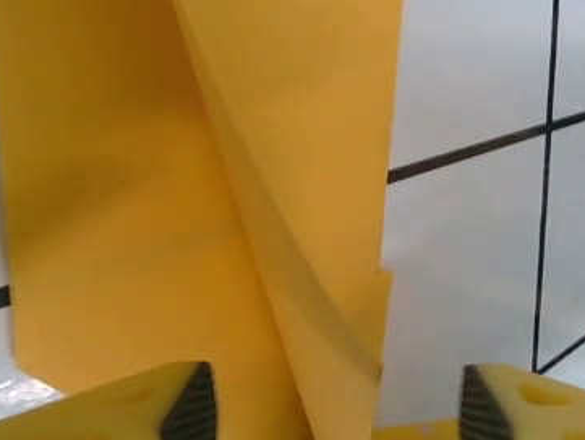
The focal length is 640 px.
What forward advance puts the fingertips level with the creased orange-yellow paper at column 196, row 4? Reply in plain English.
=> 0.057 metres forward.
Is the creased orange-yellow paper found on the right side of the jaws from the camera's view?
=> nope
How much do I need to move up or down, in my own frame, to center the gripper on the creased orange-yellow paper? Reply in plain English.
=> Just 0.044 metres up.
